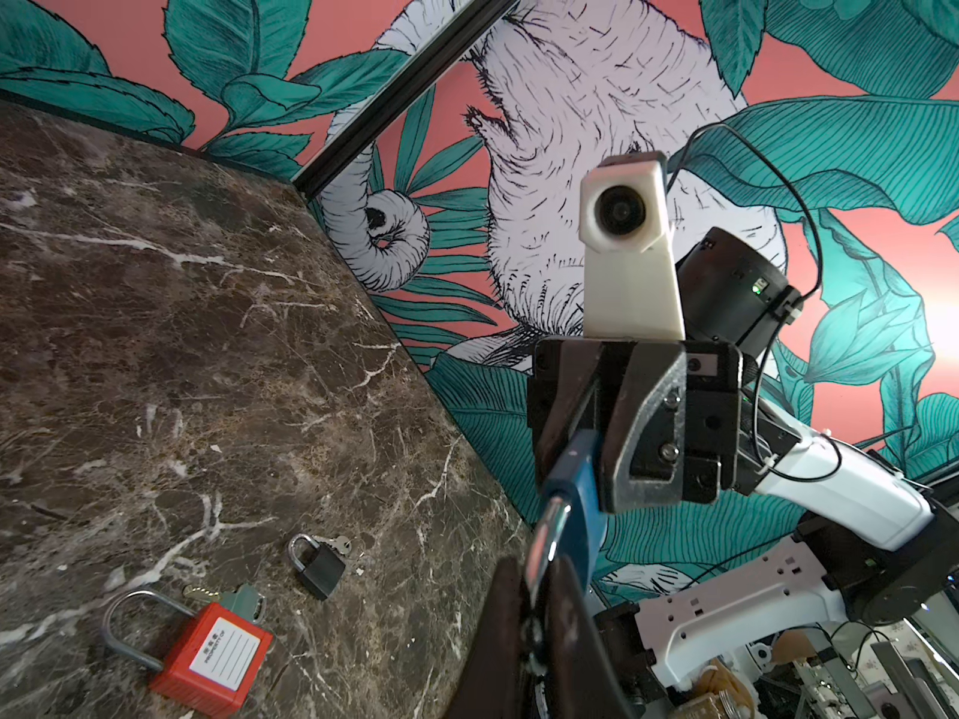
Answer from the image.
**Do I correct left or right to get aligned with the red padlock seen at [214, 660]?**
Left.

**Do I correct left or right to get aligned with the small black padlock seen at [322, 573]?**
Left.

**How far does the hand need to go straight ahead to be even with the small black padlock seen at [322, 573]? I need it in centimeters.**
About 15.6 cm along the axis.

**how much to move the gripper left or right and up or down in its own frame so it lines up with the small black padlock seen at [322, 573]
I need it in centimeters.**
The gripper should go 16.7 cm to the left and 21.2 cm down.

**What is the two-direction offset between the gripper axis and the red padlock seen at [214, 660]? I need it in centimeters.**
The alignment correction needed for the red padlock seen at [214, 660] in the gripper's own frame is 18.2 cm to the left and 16.9 cm down.

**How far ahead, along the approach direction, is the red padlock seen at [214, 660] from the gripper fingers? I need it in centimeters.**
It's 7.3 cm.

